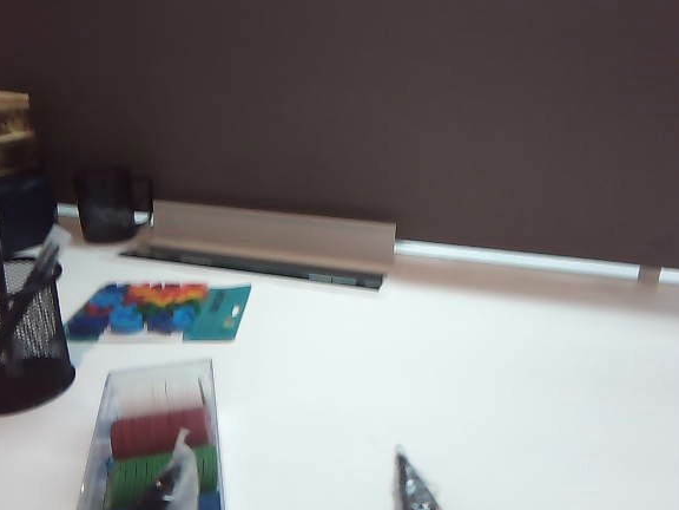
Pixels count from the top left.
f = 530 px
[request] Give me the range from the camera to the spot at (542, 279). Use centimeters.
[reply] Close to 68.2cm.
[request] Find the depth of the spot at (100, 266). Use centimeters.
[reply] 70.4cm from the camera.
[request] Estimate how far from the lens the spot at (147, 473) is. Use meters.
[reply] Estimated at 0.309m.
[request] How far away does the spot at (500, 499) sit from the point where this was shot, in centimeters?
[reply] Approximately 34.2cm.
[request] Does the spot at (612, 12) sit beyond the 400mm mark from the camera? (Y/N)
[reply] Y
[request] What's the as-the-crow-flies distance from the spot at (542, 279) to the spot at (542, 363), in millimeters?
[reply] About 211mm apart.
